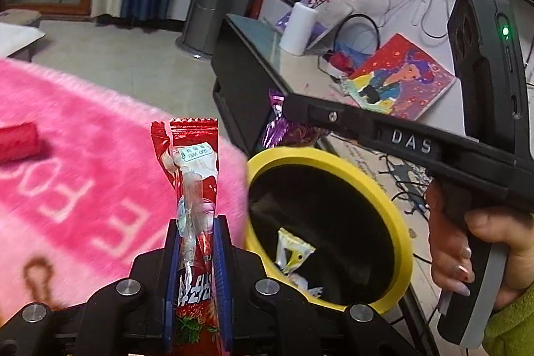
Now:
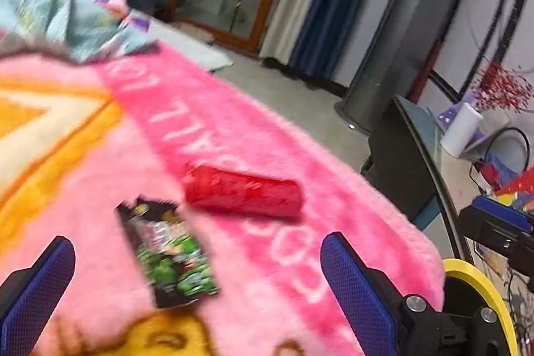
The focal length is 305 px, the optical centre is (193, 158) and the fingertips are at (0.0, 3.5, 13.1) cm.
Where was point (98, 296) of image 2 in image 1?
out of view
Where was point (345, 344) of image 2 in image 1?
[97, 253]
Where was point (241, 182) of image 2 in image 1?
out of view
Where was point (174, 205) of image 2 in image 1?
out of view
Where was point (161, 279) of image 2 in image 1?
out of view
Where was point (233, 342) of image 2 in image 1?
out of view
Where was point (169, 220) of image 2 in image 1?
out of view
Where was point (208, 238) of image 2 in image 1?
out of view
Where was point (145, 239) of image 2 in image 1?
out of view
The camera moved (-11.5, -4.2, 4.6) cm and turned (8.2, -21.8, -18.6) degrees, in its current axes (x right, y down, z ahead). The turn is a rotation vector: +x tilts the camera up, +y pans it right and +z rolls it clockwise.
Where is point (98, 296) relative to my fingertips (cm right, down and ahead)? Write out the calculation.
In image 1: out of view, so can't triangulate
Depth by eye ~ 15.4 cm
Right of the camera ~ -5.4 cm
Down from the camera ~ 7.8 cm
From the fingertips = (right, down, depth) - fingertips = (-5.4, 7.8, 15.4) - (0.0, 3.5, 13.1) = (-5.4, 4.3, 2.3) cm
Is that point where the fingertips would close? no
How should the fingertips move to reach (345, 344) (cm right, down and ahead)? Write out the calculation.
In image 1: (97, 253)
Lens distortion: too large to triangulate
Depth by eye ~ 15.7 cm
Right of the camera ~ 10.2 cm
Down from the camera ~ 12.5 cm
From the fingertips = (right, down, depth) - fingertips = (10.2, 12.5, 15.7) - (0.0, 3.5, 13.1) = (10.2, 9.0, 2.6) cm
Is that point where the fingertips would close? no
